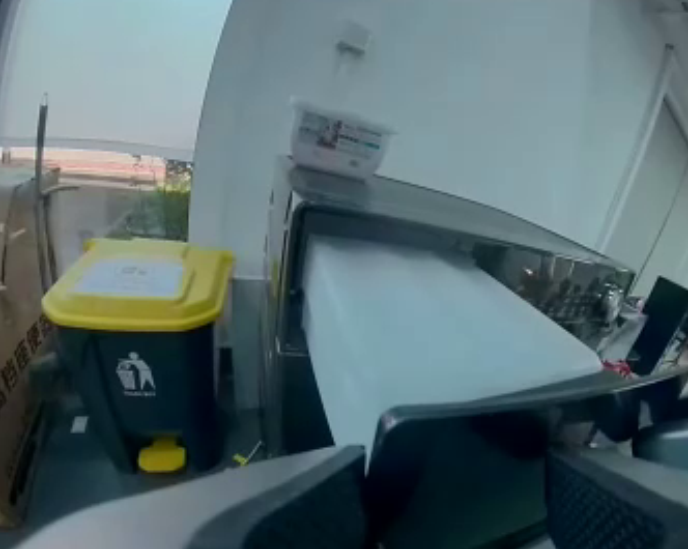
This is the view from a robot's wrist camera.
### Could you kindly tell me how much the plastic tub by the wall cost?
Sorry, I can't tell its price.

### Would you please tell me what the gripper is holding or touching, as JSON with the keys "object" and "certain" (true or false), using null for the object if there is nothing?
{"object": "dark panel with a rounded corner, possibly an open door", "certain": false}

### Please identify which of pixel [185, 175] and the panel at [459, 475] is nearest the camera. Answer in a sentence.
Between the panel at [459, 475] and pixel [185, 175], the nearer to the camera turns out to be the panel at [459, 475].

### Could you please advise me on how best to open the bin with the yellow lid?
Please press down on the yellow pedal at the front of its base to raise the lid.

### When you look at this photo, can you tell me which of the two, pixel [662, 212] or pixel [579, 301], is positioned farther away from the camera that took it? Answer in a sentence.
Of pixel [662, 212] and pixel [579, 301], the one sitting further away is pixel [662, 212].

